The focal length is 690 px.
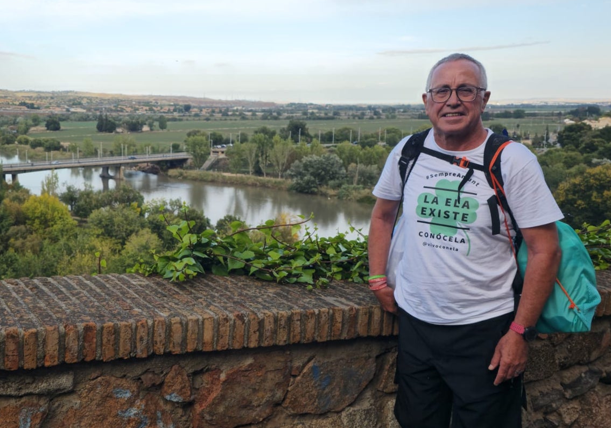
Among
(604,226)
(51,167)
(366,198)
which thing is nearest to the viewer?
(604,226)

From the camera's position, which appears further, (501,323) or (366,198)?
(366,198)

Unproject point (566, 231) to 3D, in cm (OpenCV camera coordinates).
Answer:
(67, 4, 176)

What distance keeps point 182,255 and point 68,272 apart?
30.2m

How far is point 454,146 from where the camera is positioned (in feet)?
5.98

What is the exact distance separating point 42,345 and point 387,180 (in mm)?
992

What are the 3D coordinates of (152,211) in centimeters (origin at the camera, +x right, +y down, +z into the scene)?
(-926, -13, 4166)

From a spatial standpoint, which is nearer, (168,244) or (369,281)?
(369,281)

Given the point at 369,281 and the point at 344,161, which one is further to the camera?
the point at 344,161

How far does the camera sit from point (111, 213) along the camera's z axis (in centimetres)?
4132

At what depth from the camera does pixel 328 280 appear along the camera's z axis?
7.44 ft

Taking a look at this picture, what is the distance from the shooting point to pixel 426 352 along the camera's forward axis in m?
1.83

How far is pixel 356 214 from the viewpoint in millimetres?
52155

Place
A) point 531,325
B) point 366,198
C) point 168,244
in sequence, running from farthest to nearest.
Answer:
point 366,198 → point 168,244 → point 531,325

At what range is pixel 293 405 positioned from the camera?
1973 mm

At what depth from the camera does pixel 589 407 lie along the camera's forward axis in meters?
2.44

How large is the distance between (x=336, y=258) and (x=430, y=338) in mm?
663

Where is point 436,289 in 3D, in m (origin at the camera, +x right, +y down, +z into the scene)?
(0.34, 0.19, 1.78)

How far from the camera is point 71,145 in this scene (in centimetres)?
7918

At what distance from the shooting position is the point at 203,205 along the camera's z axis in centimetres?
5594

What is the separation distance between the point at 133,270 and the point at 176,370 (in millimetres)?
635

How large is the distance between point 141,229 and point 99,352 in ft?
126

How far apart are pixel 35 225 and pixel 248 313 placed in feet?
138
